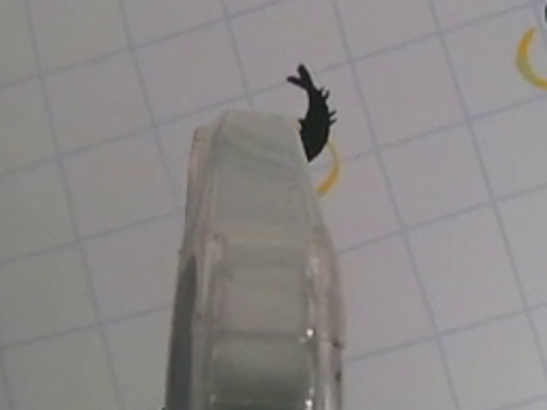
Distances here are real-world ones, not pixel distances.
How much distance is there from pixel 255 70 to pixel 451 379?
0.29 meters

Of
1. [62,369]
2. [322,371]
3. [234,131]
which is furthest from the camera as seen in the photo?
[62,369]

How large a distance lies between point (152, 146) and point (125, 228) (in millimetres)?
70

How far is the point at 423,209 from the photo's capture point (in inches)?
25.86

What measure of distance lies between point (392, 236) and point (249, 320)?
0.60 m

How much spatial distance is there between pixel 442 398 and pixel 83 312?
0.29 metres

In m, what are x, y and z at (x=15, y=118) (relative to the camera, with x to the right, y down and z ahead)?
(-0.216, -0.072, 0.677)

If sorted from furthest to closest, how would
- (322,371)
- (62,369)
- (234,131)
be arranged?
(62,369), (234,131), (322,371)

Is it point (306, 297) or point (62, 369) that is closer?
point (306, 297)

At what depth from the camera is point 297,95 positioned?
0.67 m

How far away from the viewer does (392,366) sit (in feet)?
2.13

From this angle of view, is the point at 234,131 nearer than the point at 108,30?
Yes

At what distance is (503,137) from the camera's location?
65.7 centimetres

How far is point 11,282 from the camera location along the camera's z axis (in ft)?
2.19

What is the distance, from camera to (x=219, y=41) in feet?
2.21

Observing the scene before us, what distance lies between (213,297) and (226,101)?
610mm

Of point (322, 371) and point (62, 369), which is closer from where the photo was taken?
point (322, 371)

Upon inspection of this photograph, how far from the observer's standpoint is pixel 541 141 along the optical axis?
25.82 inches

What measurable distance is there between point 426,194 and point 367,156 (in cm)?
5.5

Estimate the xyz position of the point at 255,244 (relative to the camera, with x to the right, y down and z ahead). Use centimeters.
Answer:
(-0.2, 0.3, 7.2)

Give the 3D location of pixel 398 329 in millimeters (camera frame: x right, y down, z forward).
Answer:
(96, 95, 652)

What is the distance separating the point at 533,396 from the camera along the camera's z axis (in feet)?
2.11

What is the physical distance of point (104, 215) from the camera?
668 millimetres
